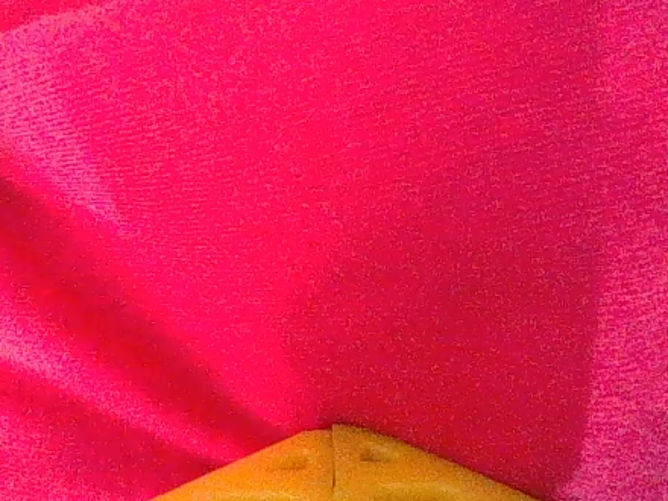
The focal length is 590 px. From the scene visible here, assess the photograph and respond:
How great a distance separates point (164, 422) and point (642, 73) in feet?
0.28

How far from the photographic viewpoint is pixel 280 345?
0.09 meters

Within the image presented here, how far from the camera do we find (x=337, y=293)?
82 millimetres

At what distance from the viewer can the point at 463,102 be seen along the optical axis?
7.2 cm

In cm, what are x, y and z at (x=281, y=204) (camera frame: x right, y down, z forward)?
(-0.7, -0.6, 8.1)

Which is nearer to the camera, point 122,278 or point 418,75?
point 418,75

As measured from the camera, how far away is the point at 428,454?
0.267ft

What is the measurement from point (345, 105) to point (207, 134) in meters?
0.02

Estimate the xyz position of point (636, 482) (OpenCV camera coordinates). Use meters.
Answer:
(0.038, 0.029, 0.074)

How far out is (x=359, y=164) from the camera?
0.253ft

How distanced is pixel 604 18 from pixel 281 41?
0.129 ft

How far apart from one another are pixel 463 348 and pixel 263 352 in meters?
0.03

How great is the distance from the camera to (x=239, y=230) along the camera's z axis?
8.4 cm

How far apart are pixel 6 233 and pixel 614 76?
93mm

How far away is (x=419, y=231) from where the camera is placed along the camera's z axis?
0.254ft

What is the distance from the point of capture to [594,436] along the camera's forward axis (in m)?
0.07

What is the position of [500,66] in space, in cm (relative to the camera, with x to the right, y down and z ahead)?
(2.0, -2.2, 7.0)

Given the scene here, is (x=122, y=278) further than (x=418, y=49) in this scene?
Yes

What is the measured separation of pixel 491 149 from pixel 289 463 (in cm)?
4.9

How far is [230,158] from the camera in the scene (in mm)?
81

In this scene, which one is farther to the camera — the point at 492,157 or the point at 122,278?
the point at 122,278
